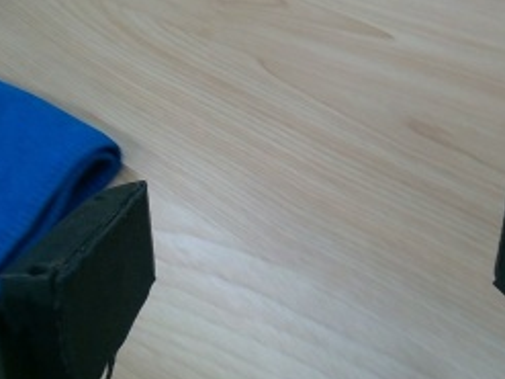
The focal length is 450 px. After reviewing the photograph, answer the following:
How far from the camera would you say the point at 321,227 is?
184mm

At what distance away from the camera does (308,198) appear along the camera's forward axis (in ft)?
0.63

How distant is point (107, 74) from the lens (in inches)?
10.28

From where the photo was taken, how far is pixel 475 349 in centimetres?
14.9

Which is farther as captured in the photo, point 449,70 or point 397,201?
point 449,70

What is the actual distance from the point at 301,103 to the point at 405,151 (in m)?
0.06

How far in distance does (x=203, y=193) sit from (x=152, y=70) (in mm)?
94

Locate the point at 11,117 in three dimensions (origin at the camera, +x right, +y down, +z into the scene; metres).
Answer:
(-0.110, -0.033, 0.210)

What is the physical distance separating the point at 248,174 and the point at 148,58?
0.11 meters

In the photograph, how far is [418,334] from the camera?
155 millimetres

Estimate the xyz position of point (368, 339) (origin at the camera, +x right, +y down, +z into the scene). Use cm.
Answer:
(4.2, 5.3, 15.7)

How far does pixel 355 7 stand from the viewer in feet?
0.85

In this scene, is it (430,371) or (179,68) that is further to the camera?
(179,68)

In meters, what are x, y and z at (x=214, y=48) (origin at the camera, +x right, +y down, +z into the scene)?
(-0.022, -0.082, 0.259)

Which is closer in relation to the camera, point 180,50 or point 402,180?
point 402,180

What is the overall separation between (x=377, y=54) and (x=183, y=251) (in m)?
0.15

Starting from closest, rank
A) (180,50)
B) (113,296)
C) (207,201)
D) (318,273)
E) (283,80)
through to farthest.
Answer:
(113,296) → (318,273) → (207,201) → (283,80) → (180,50)

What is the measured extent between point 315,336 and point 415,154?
9.3 centimetres

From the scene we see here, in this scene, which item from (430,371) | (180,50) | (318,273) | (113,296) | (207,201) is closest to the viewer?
(113,296)

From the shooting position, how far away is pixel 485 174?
18.4 centimetres

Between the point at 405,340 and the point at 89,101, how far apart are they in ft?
0.66

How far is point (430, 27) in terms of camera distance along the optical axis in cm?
24.0

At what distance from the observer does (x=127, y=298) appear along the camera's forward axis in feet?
0.28
